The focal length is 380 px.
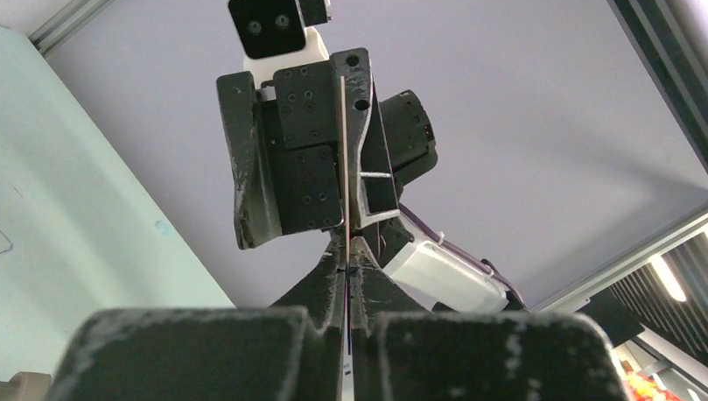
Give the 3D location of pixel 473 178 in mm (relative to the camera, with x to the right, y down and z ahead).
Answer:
(240, -45, 753)

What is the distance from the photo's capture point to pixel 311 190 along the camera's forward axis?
0.229m

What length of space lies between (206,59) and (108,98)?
0.220 meters

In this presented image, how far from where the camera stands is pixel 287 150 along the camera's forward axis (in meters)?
0.230

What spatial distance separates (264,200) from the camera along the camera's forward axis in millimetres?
197

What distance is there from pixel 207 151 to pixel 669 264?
3744mm

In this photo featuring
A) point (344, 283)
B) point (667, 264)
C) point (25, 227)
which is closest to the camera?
point (344, 283)

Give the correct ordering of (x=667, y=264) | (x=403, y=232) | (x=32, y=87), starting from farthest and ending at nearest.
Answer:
(x=667, y=264) > (x=32, y=87) > (x=403, y=232)

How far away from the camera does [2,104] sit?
21.59 inches

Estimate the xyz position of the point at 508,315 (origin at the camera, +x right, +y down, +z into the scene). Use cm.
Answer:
(1.4, 1.1, 3.5)

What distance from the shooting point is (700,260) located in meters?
2.802

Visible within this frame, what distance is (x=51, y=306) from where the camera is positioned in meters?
0.433

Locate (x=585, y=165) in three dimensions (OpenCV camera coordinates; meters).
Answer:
(0.457, -0.068, 0.740)

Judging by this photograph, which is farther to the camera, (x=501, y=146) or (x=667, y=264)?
(x=667, y=264)

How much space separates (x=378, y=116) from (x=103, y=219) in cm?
55.3

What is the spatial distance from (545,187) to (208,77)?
70.5cm

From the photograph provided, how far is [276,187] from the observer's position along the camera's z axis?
0.753 feet

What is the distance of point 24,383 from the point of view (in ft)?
0.963

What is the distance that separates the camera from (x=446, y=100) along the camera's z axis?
72.8 centimetres

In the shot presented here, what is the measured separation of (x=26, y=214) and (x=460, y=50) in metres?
0.729

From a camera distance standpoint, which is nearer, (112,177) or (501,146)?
(112,177)

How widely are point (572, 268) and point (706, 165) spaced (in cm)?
32.1

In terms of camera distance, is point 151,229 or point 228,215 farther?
point 228,215
